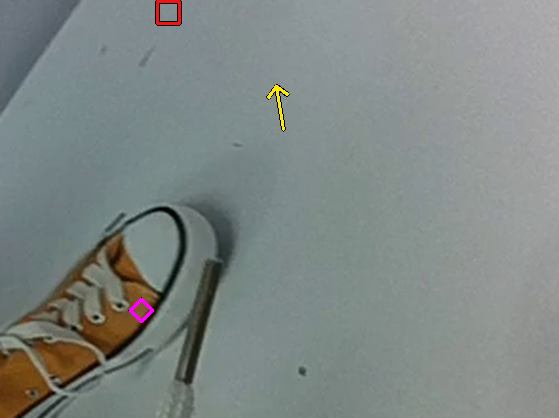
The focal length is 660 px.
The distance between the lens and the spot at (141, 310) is thirty-nine centimetres.
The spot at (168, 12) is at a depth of fifty-six centimetres.
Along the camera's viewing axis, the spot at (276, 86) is forty-seven centimetres out.
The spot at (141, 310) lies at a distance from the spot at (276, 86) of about nineteen centimetres.
